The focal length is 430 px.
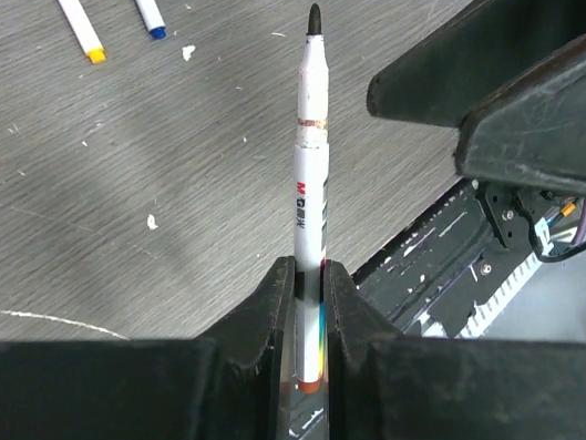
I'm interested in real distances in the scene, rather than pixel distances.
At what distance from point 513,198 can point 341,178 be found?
0.19 metres

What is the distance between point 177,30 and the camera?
26.5 cm

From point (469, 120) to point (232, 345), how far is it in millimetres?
65

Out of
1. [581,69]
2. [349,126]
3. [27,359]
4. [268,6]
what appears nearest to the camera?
[27,359]

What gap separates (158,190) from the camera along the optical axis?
26.5 cm

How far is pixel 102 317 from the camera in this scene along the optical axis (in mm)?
254

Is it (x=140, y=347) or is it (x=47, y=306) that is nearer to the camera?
(x=140, y=347)

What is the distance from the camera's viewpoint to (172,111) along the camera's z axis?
266 mm

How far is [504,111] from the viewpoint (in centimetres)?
8.3

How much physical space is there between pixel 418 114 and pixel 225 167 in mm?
163

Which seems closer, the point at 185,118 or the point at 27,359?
the point at 27,359

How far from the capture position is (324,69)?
11.3 cm

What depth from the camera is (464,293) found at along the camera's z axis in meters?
0.39

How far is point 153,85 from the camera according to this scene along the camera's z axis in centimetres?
26.0

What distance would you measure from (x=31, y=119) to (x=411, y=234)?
277mm

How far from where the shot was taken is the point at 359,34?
0.32 m

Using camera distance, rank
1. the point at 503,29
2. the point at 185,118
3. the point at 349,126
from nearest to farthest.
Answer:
1. the point at 503,29
2. the point at 185,118
3. the point at 349,126

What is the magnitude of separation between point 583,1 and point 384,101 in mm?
75

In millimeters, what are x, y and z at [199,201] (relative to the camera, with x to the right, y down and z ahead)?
(-58, -12, 276)

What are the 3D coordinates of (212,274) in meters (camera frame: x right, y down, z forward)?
(-0.052, 0.035, 0.282)

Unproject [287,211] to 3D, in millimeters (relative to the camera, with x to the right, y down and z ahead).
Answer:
(-4, -6, 305)

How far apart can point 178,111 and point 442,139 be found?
0.730 ft

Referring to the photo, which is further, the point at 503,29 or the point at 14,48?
the point at 14,48
